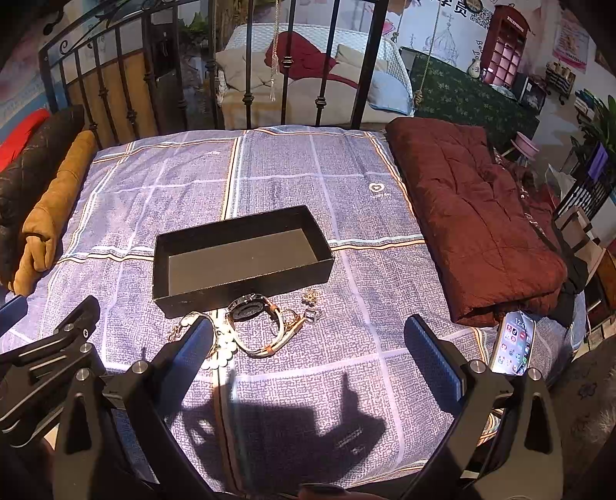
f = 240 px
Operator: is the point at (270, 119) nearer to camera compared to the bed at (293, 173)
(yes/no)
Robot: no
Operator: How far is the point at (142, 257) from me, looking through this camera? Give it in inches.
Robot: 10.6
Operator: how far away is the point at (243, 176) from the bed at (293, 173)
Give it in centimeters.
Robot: 9.1
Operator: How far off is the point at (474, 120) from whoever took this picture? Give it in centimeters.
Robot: 172.1
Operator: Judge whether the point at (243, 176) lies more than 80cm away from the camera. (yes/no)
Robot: no
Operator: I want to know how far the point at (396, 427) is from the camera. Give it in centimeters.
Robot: 16.7
